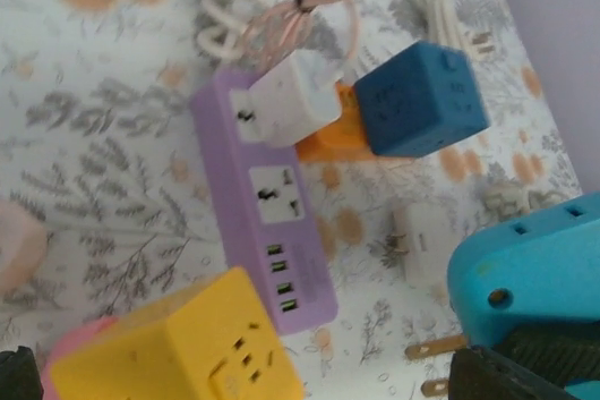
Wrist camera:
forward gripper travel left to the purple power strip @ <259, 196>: 18.2 centimetres.
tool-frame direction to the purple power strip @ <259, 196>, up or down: Down.
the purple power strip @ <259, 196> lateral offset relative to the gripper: Right: 1.1 centimetres.
